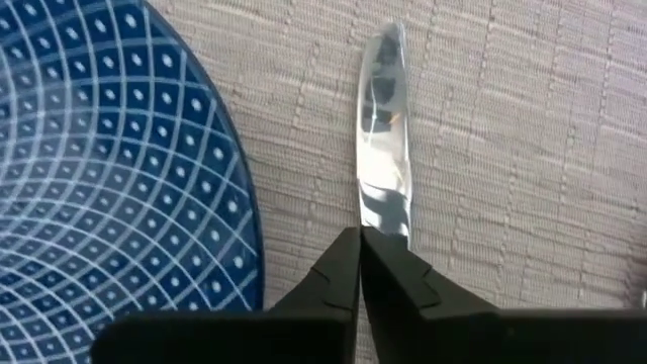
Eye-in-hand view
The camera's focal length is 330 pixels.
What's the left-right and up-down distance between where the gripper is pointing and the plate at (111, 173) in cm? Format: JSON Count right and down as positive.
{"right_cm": -7.8, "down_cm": -2.2}
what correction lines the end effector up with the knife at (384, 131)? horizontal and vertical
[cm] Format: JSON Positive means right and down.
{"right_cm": 1.2, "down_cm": -3.1}
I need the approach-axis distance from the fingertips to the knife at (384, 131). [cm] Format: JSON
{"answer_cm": 2.6}
